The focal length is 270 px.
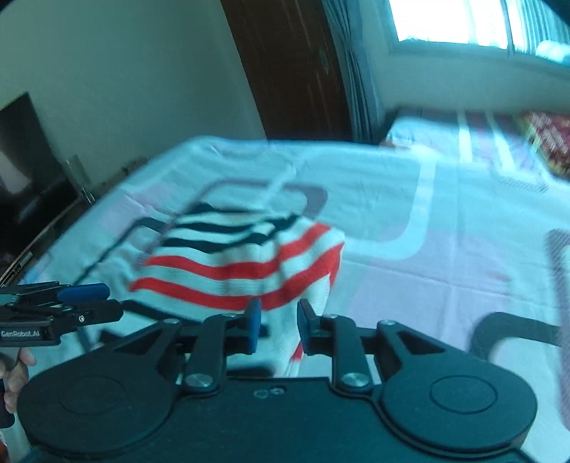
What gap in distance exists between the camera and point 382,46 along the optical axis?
125.7 cm

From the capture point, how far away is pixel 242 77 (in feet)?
6.35

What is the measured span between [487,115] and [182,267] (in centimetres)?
185.4

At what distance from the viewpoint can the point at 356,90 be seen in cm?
148.8

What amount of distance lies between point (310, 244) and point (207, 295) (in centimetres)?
11.5

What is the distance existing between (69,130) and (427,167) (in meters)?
1.73

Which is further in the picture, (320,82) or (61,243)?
(320,82)

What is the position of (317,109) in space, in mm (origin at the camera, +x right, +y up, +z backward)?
(290, 1032, -1843)

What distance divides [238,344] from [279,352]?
0.316 feet

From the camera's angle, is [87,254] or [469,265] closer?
[469,265]

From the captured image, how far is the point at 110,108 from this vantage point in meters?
1.24

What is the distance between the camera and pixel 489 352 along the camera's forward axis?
0.524 ft

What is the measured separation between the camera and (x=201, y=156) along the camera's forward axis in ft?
2.11

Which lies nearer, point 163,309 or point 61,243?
point 163,309

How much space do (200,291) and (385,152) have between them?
0.39m

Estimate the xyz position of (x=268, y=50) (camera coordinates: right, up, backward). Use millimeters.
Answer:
(-93, 1530, -1682)

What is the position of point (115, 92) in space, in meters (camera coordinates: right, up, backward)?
(-1.046, 0.958, -1.232)

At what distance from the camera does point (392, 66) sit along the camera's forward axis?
4.340 feet

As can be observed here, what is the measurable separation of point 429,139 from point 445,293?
1137 millimetres

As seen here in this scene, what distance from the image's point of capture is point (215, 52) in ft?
5.50

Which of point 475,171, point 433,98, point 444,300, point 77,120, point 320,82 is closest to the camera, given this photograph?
point 444,300

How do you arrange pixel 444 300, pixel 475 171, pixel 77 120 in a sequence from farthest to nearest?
pixel 77 120, pixel 475 171, pixel 444 300

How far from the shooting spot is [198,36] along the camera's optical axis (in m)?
1.52
